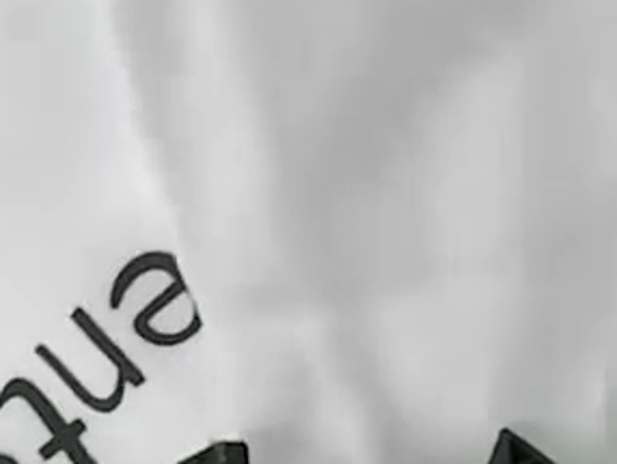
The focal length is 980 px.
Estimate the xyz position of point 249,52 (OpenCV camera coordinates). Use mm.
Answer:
(-8, -23, 131)

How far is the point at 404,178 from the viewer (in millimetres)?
135

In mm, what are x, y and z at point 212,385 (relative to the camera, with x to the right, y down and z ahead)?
(-14, 23, 145)

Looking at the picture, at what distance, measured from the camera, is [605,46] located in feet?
0.42

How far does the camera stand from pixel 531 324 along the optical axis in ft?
0.46

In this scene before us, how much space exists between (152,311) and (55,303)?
0.01m

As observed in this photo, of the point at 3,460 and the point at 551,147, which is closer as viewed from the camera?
the point at 551,147

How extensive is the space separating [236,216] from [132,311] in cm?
2.3

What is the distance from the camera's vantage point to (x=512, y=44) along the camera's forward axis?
0.426ft

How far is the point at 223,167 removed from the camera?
0.14 m

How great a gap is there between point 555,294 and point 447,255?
16 millimetres

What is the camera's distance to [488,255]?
0.14 meters

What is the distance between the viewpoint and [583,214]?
0.443 ft

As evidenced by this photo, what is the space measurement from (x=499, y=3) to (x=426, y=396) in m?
0.06

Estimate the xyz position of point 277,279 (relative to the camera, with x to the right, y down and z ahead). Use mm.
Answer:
(-4, 7, 139)

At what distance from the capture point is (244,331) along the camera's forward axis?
142 millimetres

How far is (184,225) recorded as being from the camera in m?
0.14

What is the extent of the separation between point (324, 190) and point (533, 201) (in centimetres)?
2.9

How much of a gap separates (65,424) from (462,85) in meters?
0.08

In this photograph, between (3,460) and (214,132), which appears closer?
(214,132)
